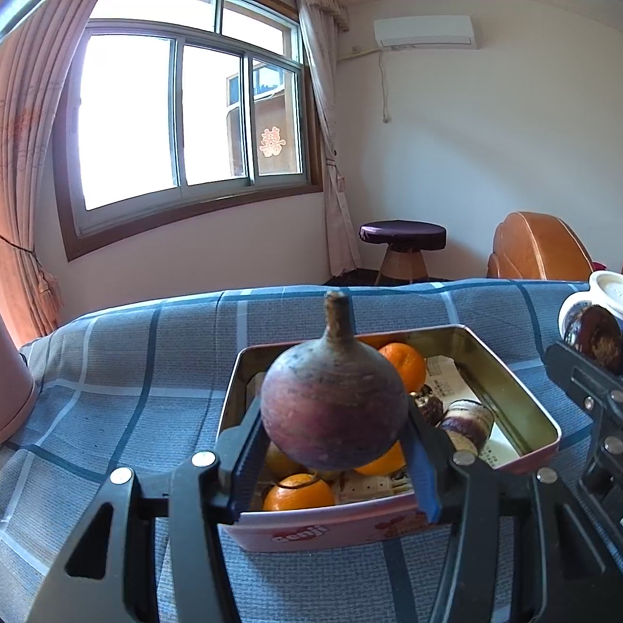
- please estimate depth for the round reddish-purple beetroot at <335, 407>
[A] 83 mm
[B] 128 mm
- A
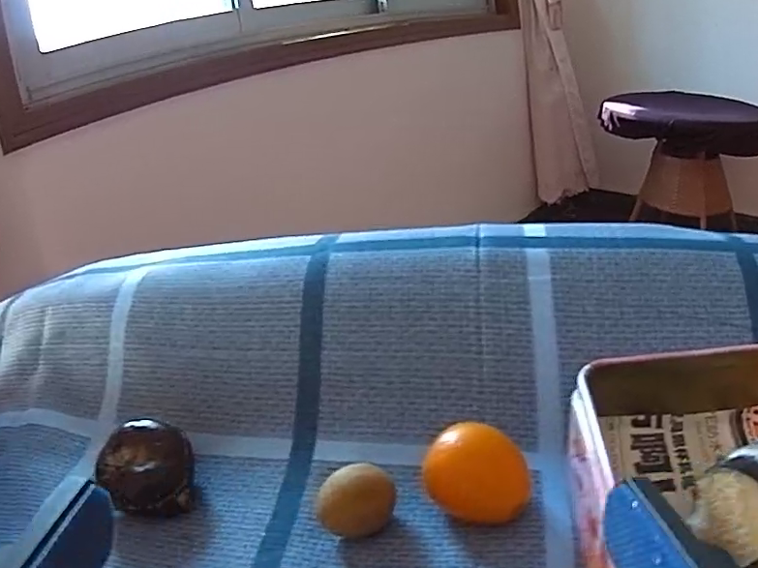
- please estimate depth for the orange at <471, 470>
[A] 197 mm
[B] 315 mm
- A
